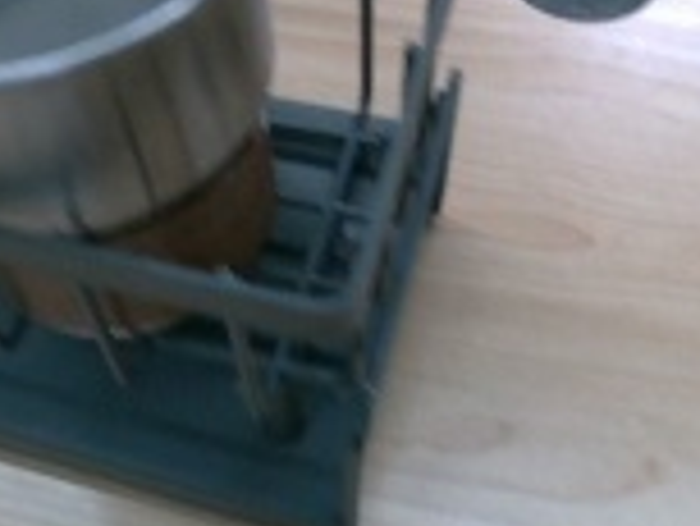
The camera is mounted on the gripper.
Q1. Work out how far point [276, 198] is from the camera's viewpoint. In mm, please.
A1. Somewhere near 214 mm.

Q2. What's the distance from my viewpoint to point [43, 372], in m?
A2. Its depth is about 0.228 m.

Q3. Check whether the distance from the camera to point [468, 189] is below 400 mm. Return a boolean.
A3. True

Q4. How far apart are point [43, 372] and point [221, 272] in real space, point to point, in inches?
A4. About 2.5 in apart.

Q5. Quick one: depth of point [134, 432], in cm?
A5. Approximately 22.3 cm.

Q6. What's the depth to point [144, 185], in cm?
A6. That's 15.4 cm.

